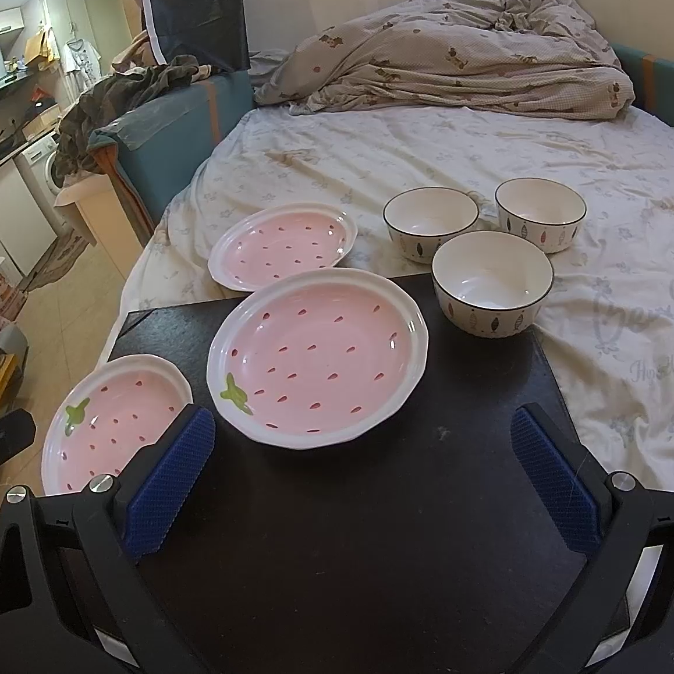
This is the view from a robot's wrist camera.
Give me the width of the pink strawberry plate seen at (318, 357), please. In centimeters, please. ~19.5 centimeters
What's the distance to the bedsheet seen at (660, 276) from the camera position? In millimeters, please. ~315 millimeters
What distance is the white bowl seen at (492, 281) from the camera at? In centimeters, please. ~34.8 centimeters
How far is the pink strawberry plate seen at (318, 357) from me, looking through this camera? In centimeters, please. ~33.0 centimeters
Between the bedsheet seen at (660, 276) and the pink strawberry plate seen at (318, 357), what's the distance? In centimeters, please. ~40.2 centimeters
